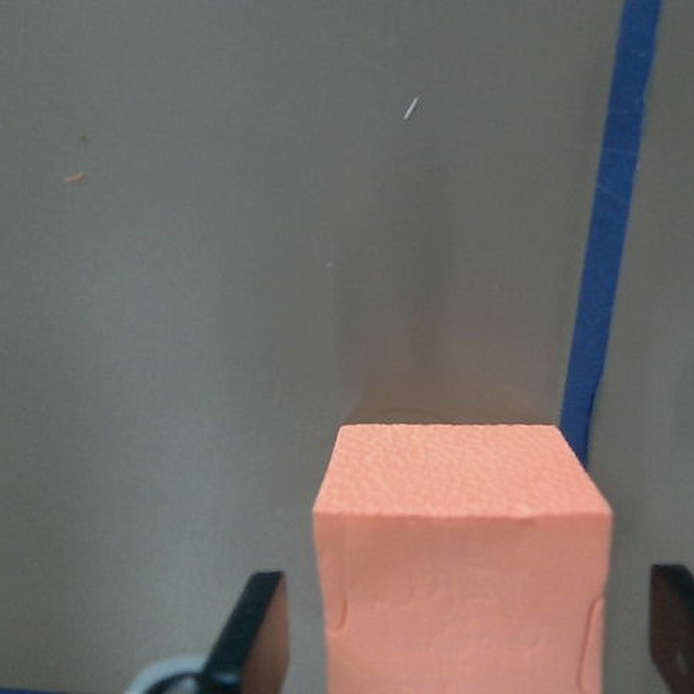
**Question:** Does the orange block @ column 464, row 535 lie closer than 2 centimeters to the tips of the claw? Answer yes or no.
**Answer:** no

